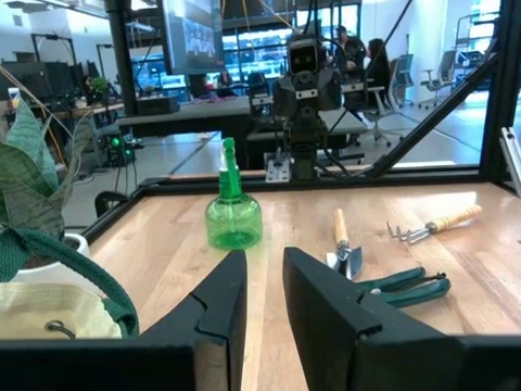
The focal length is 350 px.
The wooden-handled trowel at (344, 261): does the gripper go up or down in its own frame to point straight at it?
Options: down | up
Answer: down
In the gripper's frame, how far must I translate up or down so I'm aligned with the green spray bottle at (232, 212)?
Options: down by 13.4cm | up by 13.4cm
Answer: down by 13.4cm
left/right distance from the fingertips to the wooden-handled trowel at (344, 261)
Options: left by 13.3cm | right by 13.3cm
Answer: right by 13.3cm
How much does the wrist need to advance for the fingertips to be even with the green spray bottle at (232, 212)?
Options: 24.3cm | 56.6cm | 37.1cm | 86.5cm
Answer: 37.1cm
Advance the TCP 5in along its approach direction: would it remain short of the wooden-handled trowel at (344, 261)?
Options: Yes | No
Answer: Yes
